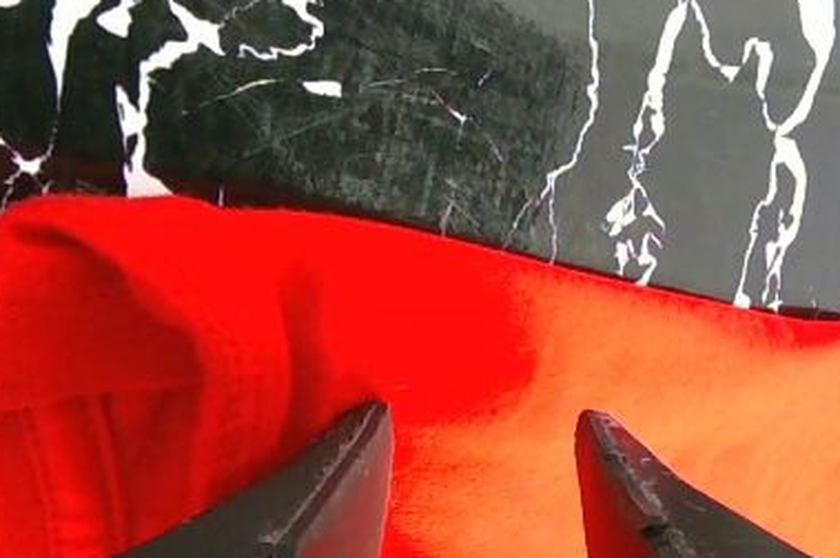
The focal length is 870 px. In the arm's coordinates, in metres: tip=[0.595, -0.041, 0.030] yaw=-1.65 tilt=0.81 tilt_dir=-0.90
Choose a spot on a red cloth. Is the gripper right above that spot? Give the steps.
Red cloth: pixel (116, 357)
Spot straight below the gripper: (438, 399)
Error right in the image: about -0.054 m
Error up in the image: about 0.022 m
Image right, in the arm's axes = (cos(yaw), sin(yaw)) = (cos(-1.65), sin(-1.65)) = (-0.079, -0.997)
Image up, in the arm's axes = (-sin(yaw), cos(yaw)) = (0.997, -0.079)
Move = error right * image right + error up * image up = -0.054 * (-0.079, -0.997) + 0.022 * (0.997, -0.079) = (0.026, 0.052) m
Target = tip + move = (0.595, -0.041) + (0.026, 0.052) = (0.621, 0.011) m
Distance to move = sqrt(0.026^2 + 0.052^2) = 0.058 m
Lined up (within 0.02 m)? 0.058 >= 0.02, so no
